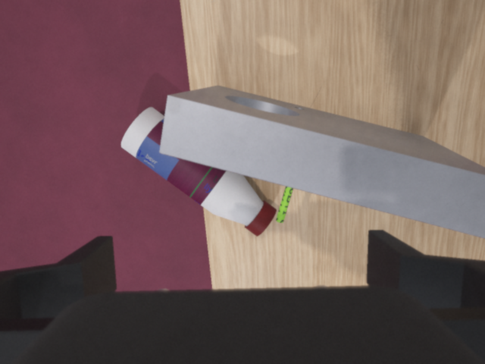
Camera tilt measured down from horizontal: 70°
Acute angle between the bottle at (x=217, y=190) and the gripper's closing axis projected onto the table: 37°
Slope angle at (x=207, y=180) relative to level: 19°
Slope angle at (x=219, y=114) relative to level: 0°
